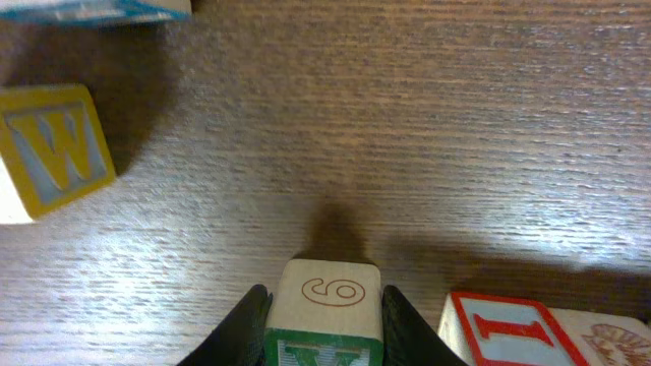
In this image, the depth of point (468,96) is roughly 8 cm.
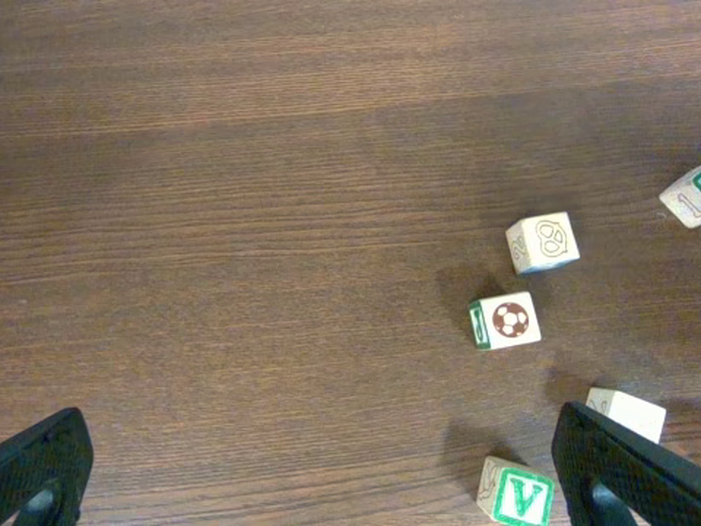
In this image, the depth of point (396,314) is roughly 32 cm.
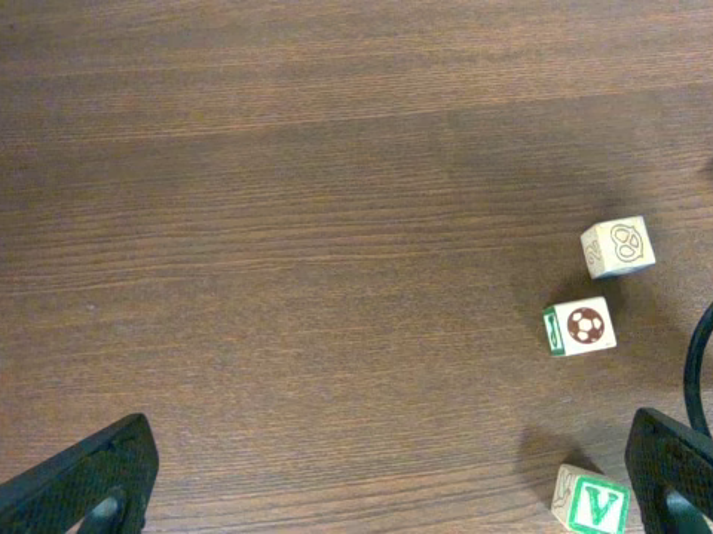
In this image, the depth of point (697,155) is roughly 31 cm.
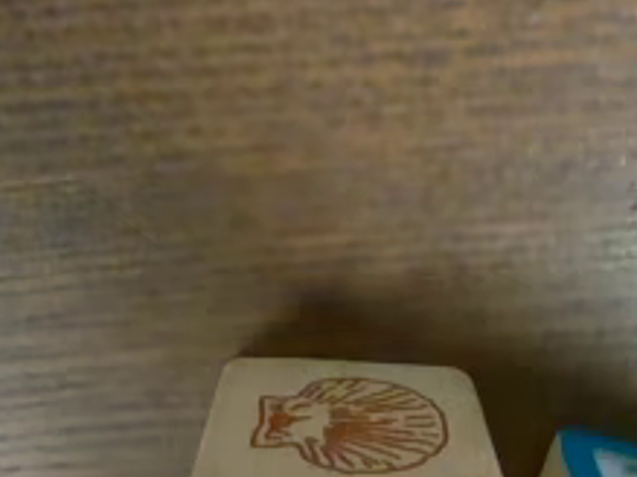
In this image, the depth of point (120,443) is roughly 12 cm.
